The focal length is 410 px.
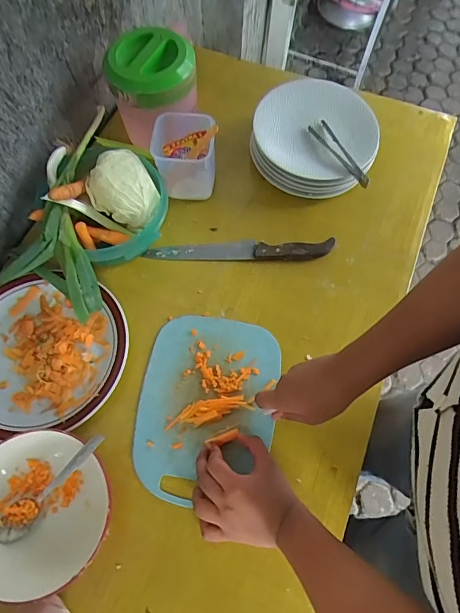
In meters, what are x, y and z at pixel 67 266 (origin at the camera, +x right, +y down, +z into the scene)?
(-0.217, -0.054, 0.545)

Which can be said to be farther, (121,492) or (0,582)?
(121,492)

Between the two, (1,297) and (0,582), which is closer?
(0,582)

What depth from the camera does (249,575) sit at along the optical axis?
0.485 metres

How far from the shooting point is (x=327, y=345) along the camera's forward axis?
1.938 feet

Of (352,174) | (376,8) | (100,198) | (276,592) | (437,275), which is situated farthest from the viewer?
(376,8)

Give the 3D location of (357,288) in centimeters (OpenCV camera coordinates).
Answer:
(19.6, -2.8, 62.7)

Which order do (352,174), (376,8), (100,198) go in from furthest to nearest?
1. (376,8)
2. (352,174)
3. (100,198)

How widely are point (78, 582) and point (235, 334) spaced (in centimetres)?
35.5

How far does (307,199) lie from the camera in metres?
0.670

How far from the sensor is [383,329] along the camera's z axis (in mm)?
444

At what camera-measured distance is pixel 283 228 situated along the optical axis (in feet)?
2.199

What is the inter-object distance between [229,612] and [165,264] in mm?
464

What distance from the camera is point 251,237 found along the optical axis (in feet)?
2.208

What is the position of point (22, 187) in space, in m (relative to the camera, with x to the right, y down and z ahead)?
(-0.322, -0.185, 0.632)

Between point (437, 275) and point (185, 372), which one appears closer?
point (437, 275)

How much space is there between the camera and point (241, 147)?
75.6cm

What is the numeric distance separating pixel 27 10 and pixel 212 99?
14.36 inches

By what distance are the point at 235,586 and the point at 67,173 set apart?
58.5 cm

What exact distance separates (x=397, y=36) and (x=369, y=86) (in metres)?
0.438

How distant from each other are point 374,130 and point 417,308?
0.380m

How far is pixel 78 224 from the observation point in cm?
57.4

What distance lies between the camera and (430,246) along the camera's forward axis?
1.541m
